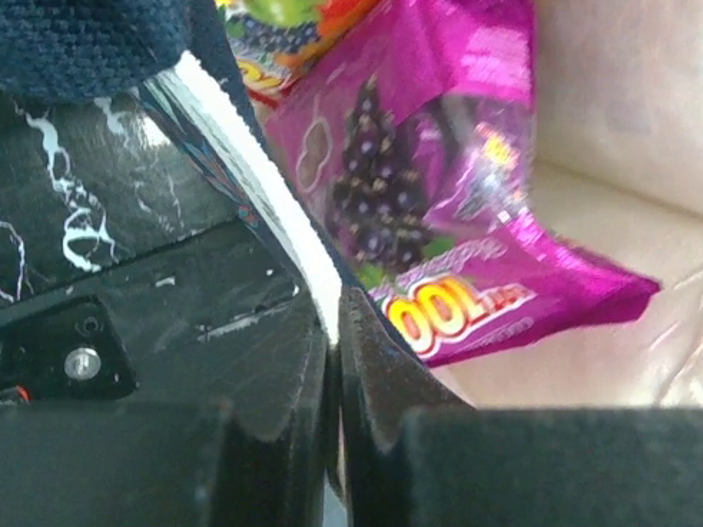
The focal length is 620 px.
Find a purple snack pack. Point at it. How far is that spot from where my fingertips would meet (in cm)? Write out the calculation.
Where the fingertips would meet: pixel (332, 296), depth ≈ 14.9 cm
Purple snack pack: pixel (401, 126), depth ≈ 23.6 cm
Ahead = object depth - fingertip depth = 23.6 - 14.9 = 8.7 cm
Right of the fingertips ≈ 2.5 cm
Down from the fingertips ≈ -5.4 cm
Total distance = √(ahead² + right² + down²) = √(8.7² + 2.5² + (-5.4)²) = 10.5 cm
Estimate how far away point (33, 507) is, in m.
0.03
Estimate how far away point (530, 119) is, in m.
0.23
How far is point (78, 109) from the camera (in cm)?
31.7
